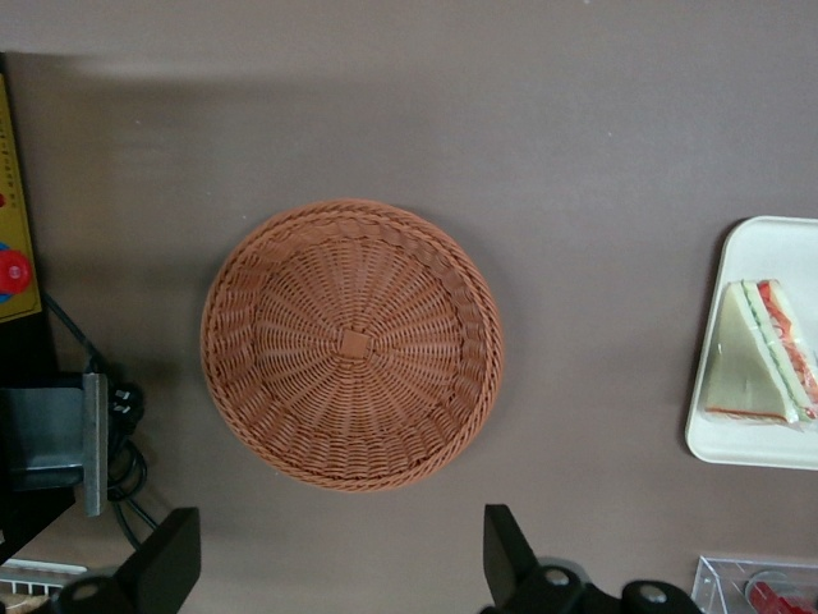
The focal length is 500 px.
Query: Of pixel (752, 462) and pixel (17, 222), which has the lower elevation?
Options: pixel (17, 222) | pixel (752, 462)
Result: pixel (752, 462)
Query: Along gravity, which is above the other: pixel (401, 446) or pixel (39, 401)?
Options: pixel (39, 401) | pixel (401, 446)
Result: pixel (39, 401)
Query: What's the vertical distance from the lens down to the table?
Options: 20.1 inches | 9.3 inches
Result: 20.1 inches
